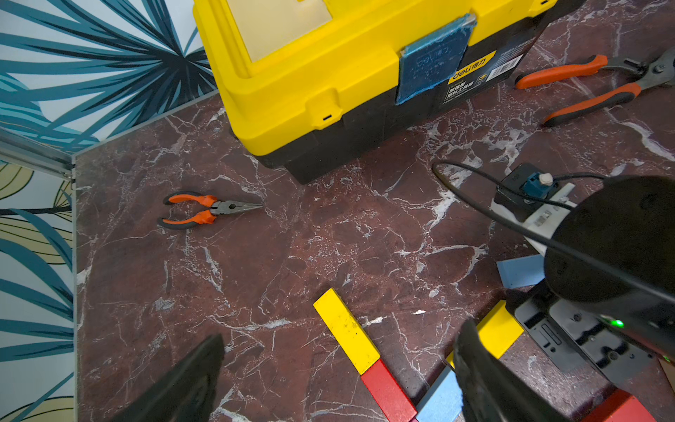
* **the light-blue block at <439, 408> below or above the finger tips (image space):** below
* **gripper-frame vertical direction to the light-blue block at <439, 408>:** down
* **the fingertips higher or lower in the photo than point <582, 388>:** higher
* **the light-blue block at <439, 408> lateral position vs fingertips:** right: 10.7 cm
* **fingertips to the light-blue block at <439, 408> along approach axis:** 7.0 cm
